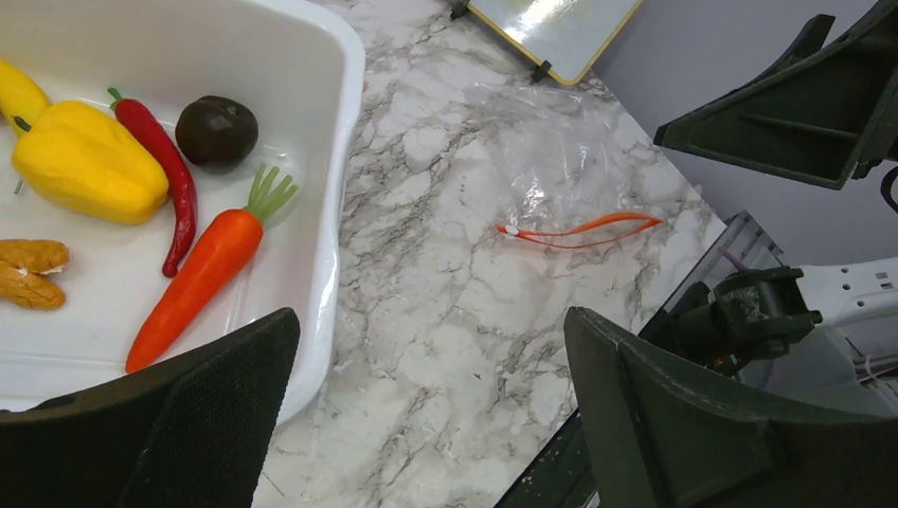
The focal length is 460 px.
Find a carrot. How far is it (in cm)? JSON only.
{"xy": [226, 248], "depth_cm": 35.7}
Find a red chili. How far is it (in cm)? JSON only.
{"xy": [136, 116], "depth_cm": 37.9}
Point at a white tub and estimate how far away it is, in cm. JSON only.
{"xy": [269, 53], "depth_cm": 36.7}
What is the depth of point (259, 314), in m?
0.379
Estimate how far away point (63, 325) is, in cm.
32.2
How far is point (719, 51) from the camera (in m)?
0.667
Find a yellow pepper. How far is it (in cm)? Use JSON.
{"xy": [83, 161], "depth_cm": 31.7}
